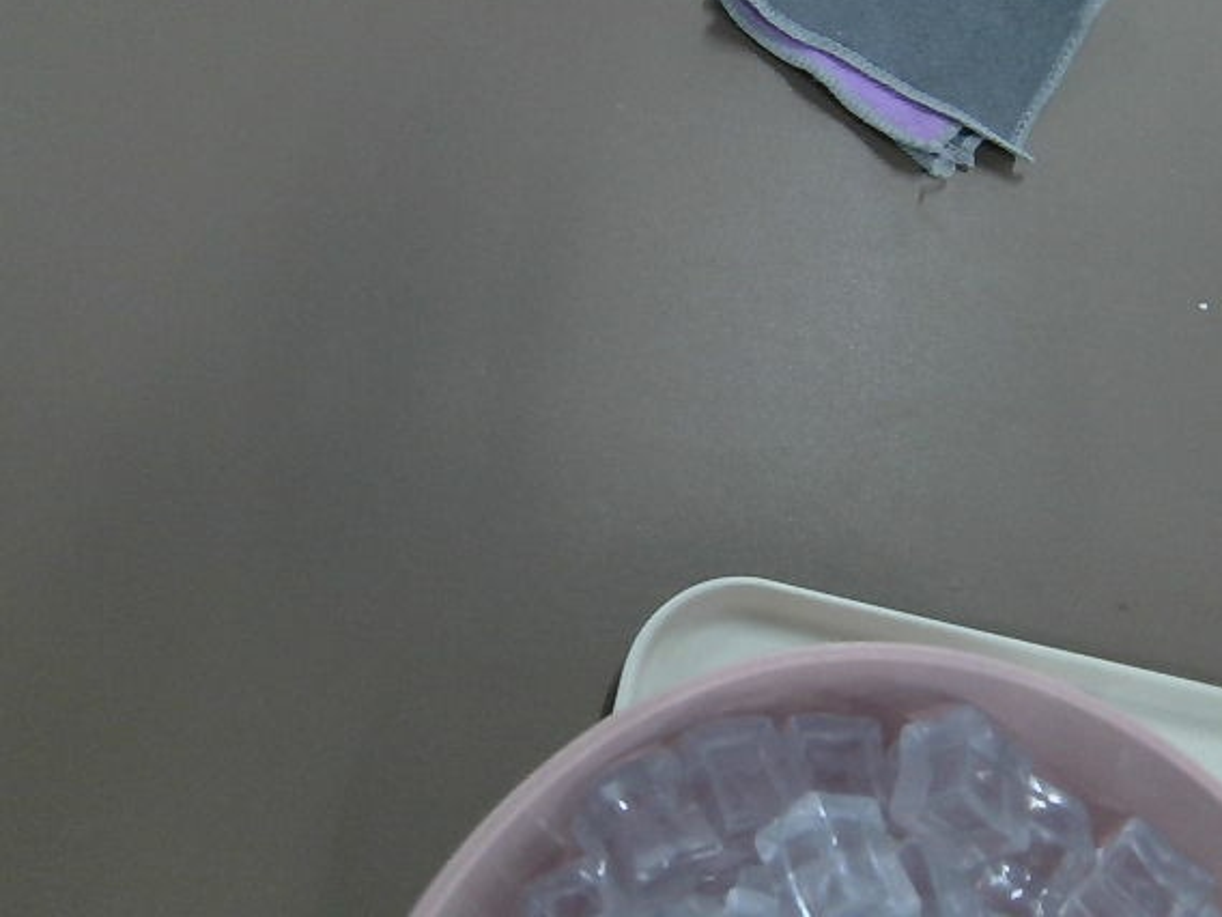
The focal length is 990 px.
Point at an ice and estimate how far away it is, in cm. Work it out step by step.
Location: (962, 776)
Edges: (959, 707), (959, 851)
Size in pixels = 851 − 707 = 144 px
True size ≈ 2.9 cm
Distance from the camera = focal length × true size / size in pixels = 990 × 2.9 / 144 = 19.9 cm
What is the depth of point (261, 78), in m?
0.355
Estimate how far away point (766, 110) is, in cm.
37.7
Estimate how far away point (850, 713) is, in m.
0.215
